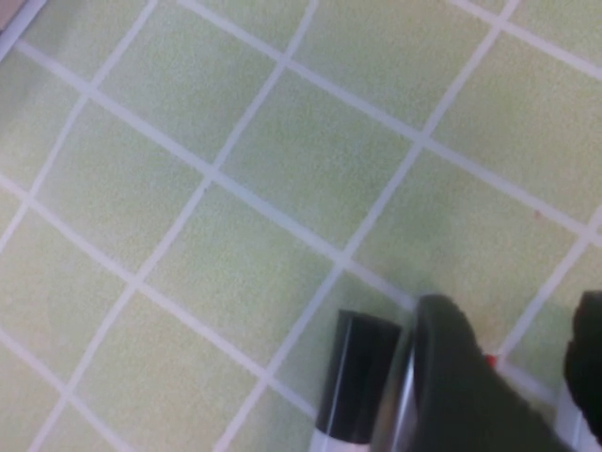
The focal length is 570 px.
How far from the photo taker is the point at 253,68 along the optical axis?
17.5 centimetres

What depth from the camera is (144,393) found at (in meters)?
0.170

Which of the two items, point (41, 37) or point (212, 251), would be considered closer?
point (212, 251)

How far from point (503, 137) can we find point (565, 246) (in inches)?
1.31

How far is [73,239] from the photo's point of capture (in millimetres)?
181

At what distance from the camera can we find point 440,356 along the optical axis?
93mm

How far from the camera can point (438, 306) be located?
0.353 feet

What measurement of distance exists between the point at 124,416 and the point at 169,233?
5.6cm

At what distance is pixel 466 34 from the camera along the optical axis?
0.535 feet

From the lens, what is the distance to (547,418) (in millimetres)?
144

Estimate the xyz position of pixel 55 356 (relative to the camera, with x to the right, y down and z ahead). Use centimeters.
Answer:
(-7.4, 3.8, 17.8)

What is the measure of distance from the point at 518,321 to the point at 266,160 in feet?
0.273

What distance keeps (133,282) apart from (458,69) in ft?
0.376

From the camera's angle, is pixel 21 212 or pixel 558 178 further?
pixel 21 212

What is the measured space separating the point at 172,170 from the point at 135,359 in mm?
58

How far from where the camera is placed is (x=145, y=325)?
0.172 meters

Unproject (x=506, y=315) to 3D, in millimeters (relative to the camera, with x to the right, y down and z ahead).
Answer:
(56, 22, 151)

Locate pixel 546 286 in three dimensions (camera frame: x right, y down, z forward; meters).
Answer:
(0.066, 0.014, 0.150)

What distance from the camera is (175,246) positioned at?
0.568 feet

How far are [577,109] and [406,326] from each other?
7.4 cm
